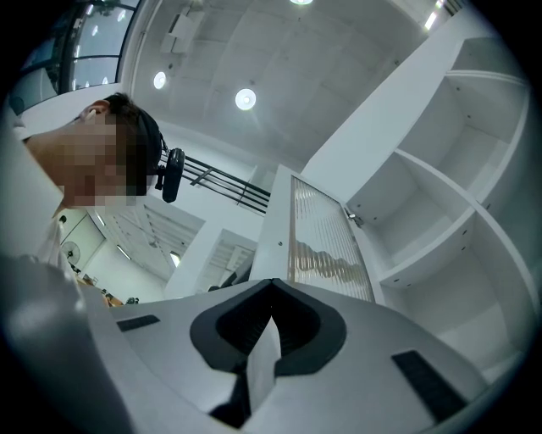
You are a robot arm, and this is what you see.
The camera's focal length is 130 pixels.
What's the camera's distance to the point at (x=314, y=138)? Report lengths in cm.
386.0 centimetres
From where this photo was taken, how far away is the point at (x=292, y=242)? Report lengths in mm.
218 millimetres
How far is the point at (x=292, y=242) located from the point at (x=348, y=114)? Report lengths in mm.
5107 millimetres
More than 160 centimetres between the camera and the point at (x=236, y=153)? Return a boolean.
true
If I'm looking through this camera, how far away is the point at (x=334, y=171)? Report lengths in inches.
45.5 inches
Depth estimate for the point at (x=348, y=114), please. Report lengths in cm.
312.1 centimetres
